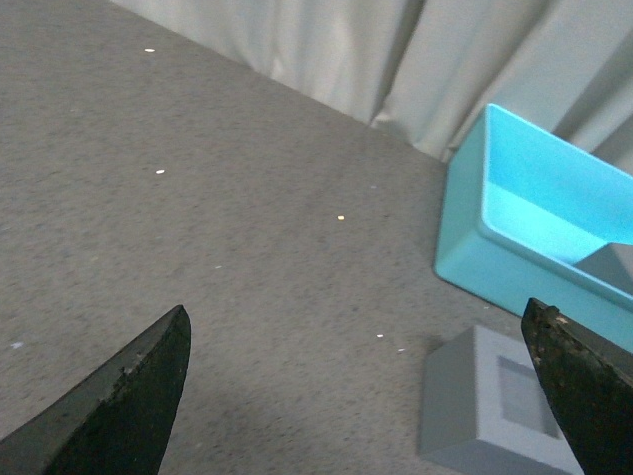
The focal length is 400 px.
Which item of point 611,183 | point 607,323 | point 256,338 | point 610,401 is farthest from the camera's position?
point 611,183

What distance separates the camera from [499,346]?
320 millimetres

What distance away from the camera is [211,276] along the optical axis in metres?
0.362

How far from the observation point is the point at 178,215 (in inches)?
15.32

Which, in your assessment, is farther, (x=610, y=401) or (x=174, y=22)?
(x=174, y=22)

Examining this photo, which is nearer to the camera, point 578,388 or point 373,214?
point 578,388

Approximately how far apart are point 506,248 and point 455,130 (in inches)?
10.06

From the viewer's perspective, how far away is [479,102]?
530 millimetres

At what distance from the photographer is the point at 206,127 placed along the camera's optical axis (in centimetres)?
47.7

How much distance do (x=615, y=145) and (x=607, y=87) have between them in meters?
0.097

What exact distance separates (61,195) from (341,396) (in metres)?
0.308

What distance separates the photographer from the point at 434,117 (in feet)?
1.856

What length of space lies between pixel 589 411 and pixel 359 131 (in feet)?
1.741

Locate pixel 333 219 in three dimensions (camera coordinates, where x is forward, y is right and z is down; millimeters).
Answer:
(453, 19, -20)

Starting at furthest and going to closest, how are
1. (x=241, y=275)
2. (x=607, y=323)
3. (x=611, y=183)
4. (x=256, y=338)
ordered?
1. (x=611, y=183)
2. (x=607, y=323)
3. (x=241, y=275)
4. (x=256, y=338)

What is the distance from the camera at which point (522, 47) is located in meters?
0.463

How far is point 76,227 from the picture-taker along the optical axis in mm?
347

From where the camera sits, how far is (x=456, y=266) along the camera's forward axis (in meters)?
0.426

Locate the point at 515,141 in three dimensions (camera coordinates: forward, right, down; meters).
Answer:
(0.550, 0.274, -0.132)

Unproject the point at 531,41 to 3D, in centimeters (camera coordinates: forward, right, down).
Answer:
(45.3, 24.4, -22.2)

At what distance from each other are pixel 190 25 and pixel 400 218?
400mm

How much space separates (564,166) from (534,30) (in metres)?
0.198

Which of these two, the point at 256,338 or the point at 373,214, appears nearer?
the point at 256,338
